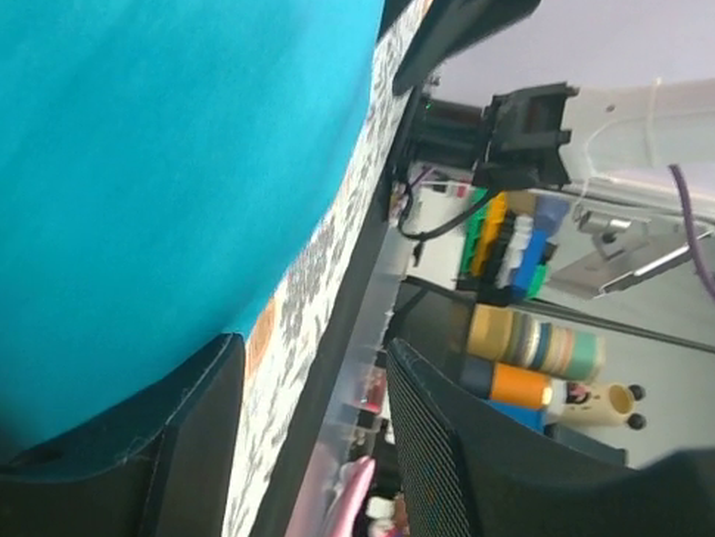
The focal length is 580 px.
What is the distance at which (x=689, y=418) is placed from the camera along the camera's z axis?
2875 mm

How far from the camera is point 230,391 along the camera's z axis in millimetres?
127

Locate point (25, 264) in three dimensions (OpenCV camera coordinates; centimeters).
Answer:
(-4.8, -0.1, 8.1)

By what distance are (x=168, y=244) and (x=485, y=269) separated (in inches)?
128.98

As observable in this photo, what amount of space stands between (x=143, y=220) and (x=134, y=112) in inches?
0.79

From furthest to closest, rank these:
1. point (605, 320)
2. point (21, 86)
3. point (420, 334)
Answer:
point (605, 320) → point (420, 334) → point (21, 86)

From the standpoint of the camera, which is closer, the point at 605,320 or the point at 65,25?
the point at 65,25

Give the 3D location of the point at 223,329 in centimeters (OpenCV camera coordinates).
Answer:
(-3.6, 1.6, 15.1)

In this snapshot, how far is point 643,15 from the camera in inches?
28.49

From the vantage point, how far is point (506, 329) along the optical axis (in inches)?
111.90

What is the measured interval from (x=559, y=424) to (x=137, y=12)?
2.928m

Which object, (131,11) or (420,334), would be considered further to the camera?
(420,334)

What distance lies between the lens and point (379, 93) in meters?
0.356

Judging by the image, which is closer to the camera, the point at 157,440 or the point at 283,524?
the point at 157,440

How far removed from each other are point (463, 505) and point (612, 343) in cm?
324.4

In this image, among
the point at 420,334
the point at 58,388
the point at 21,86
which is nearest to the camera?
the point at 21,86

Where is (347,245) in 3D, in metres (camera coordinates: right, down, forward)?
(-0.007, -0.015, 0.377)

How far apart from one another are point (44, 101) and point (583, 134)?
48.0cm

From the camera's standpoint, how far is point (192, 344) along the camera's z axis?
5.34 inches

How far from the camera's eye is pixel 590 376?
292.4 centimetres

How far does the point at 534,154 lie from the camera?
20.05 inches

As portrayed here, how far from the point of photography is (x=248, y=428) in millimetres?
234

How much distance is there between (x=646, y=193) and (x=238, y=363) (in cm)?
89.4
